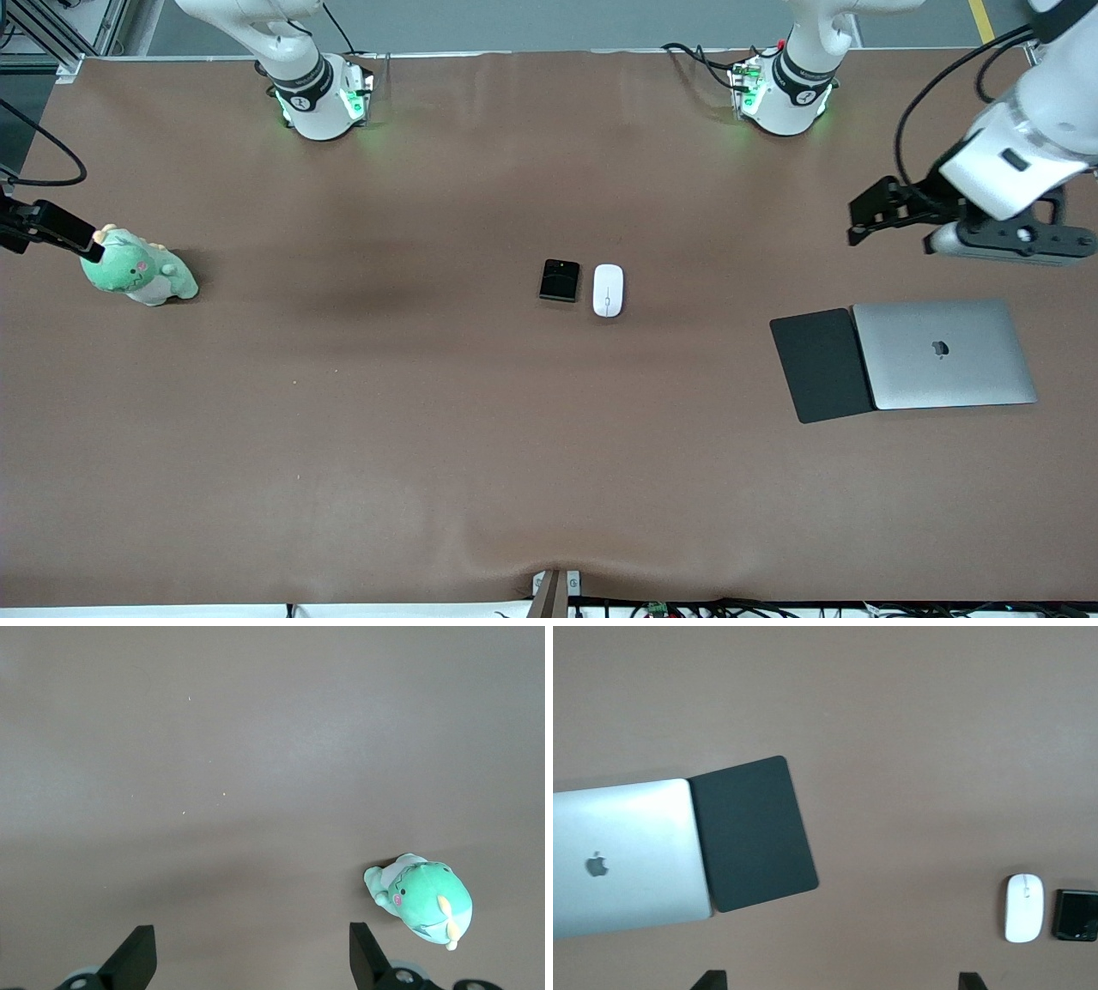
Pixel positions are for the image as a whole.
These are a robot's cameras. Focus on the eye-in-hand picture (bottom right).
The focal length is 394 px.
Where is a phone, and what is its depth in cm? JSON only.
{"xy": [1079, 916], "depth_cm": 63.0}
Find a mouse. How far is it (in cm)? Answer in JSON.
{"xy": [1025, 906], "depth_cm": 61.3}
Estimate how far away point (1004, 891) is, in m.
0.633
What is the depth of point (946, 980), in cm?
64.2
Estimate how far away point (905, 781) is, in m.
0.598
